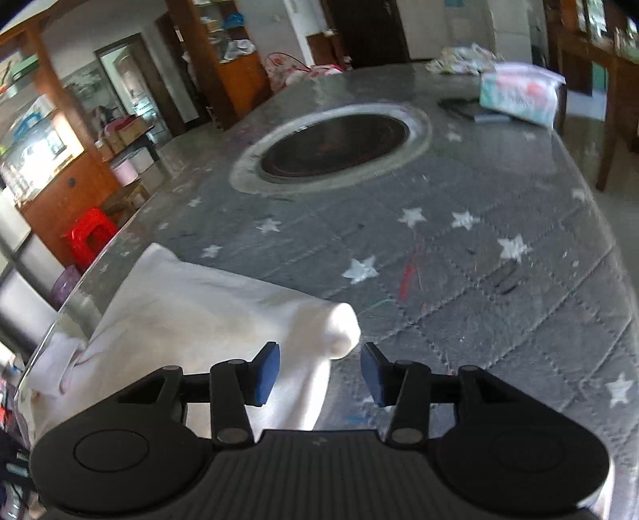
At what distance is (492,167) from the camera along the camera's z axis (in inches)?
10.47

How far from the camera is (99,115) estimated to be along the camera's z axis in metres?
3.249

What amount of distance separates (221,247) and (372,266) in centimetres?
16.4

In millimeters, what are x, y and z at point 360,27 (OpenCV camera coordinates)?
(580, -3488, 3034)

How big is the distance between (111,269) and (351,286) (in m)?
0.367

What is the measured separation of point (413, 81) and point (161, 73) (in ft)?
15.532

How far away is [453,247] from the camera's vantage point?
21.3 centimetres

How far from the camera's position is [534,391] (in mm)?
126

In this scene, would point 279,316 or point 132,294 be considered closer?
point 279,316

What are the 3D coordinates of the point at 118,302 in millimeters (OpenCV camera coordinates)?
(-225, 29, 276)

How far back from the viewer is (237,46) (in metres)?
2.681

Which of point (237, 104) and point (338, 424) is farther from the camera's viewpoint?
point (237, 104)

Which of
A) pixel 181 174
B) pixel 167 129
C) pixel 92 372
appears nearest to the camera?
pixel 92 372

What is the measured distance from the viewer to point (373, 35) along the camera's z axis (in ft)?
10.107

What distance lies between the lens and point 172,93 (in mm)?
3606

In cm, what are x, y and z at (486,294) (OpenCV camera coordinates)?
(11.3, 1.2, 17.7)

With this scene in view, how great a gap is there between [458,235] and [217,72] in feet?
11.114

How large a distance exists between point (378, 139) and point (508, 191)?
0.207 metres

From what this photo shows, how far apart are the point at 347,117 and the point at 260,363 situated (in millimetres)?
495

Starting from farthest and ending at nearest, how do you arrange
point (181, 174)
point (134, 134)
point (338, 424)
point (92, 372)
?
point (134, 134)
point (181, 174)
point (92, 372)
point (338, 424)

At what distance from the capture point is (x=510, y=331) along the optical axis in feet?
0.509

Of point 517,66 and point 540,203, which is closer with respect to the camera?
point 540,203

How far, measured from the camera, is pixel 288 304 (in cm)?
19.9
